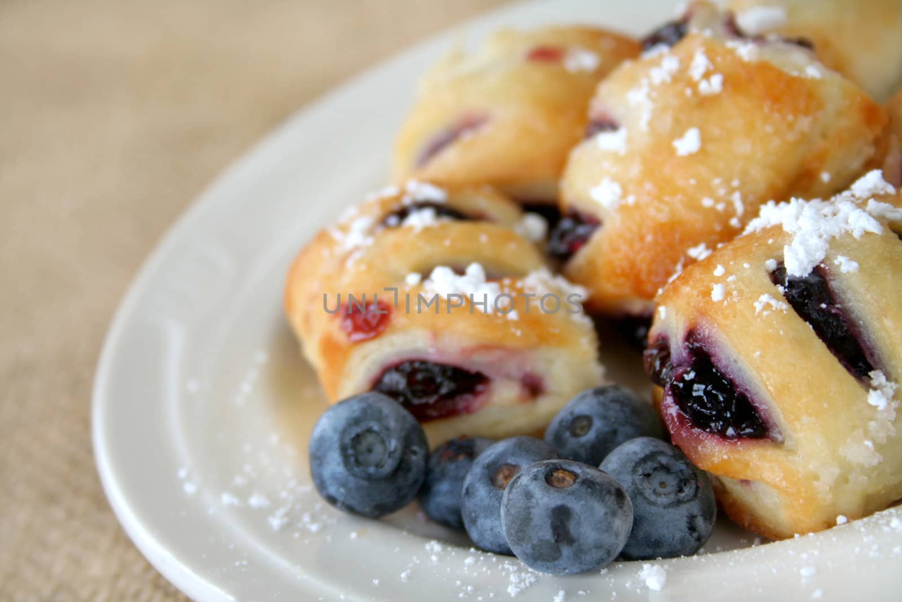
Operator: Out of the fresh blueberry @ (566, 517) and the baked pastry @ (442, 312), which is closer in? Reply in plain English.
Robot: Of the two, the fresh blueberry @ (566, 517) and the baked pastry @ (442, 312), the one nearest the camera is the fresh blueberry.
Operator: How far away from the viewer does the dark berry filling @ (432, 388) sit? Reply in plain English.
Robot: Looking through the camera, the dark berry filling @ (432, 388) is about 178 mm away.
Operator: What's the camera depth reading for the point at (795, 143)? Reply in plain English.
Robot: Relative to the camera, the point at (795, 143) sits at a depth of 173 mm.
Operator: Length of the straight line joining the dark berry filling @ (432, 388) and the fresh blueberry @ (566, 517)? Reply in plain English.
Robot: The dark berry filling @ (432, 388) and the fresh blueberry @ (566, 517) are 36 mm apart.
Operator: I'm trying to figure out if the point at (860, 63) or the point at (795, 265) is closer to the camera. Which? Reply in plain English.
Robot: From the camera's viewpoint, the closer of the point at (860, 63) and the point at (795, 265) is the point at (795, 265).
